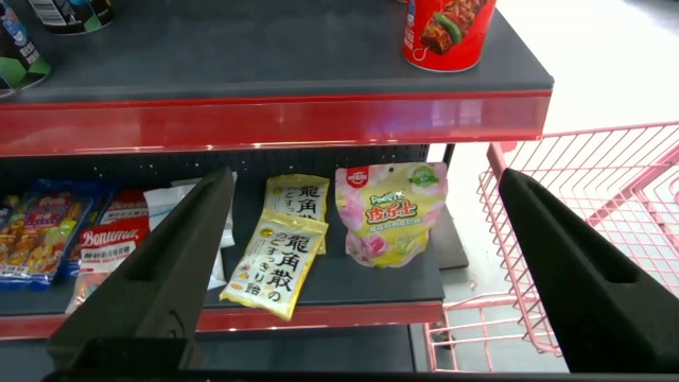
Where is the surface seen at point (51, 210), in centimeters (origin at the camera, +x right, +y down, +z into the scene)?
(-57.5, 3.8, 67.9)

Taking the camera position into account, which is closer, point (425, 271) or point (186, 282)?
point (186, 282)

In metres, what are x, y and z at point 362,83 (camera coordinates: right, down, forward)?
(0.018, -0.085, 0.270)

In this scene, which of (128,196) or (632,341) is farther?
(128,196)

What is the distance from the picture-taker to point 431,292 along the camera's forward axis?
2.083ft

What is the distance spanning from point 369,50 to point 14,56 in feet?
0.924

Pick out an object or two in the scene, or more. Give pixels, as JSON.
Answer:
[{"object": "pink wire cart", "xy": [594, 212]}]

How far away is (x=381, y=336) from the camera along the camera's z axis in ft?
3.102

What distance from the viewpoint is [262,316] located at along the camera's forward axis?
23.54 inches

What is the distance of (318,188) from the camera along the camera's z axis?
0.754 m

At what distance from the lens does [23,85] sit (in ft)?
0.890

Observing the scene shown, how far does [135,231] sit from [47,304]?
177 mm

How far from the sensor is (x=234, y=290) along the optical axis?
0.591 meters

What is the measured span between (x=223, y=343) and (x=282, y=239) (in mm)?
456

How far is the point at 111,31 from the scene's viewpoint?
1.131ft

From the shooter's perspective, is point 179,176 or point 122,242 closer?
point 122,242

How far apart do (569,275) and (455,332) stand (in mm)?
1072

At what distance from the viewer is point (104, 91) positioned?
0.265 metres
